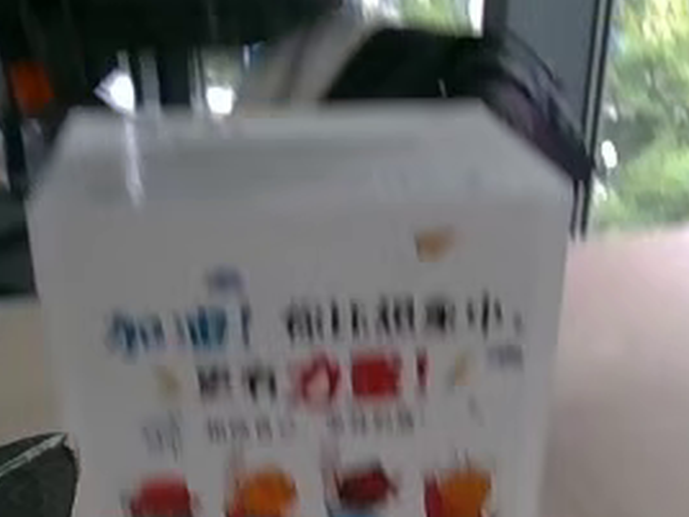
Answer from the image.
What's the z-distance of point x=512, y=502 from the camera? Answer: Point x=512, y=502 sits about 34.3 centimetres away.
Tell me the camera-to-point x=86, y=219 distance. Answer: Its depth is about 29.5 centimetres.
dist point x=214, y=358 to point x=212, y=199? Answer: Around 4.9 centimetres.
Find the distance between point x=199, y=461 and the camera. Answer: The depth is 32.1 centimetres.
